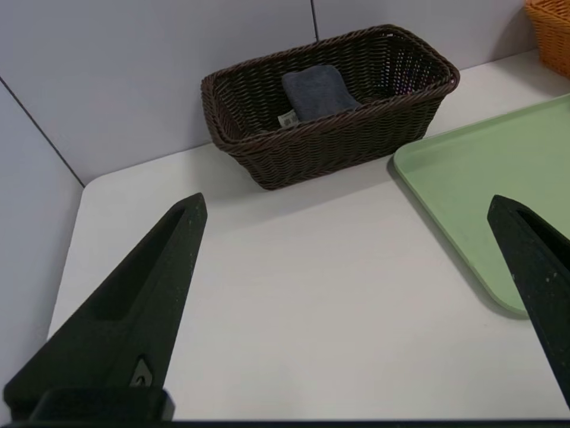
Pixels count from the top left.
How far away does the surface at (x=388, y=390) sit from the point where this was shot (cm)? 30.0 cm
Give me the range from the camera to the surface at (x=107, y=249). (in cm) 49.9 cm
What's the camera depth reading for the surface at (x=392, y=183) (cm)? 46.4 cm
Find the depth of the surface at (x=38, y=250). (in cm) 48.3 cm
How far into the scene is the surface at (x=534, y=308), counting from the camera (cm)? 9.2 cm
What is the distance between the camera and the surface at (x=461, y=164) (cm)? 45.6 cm
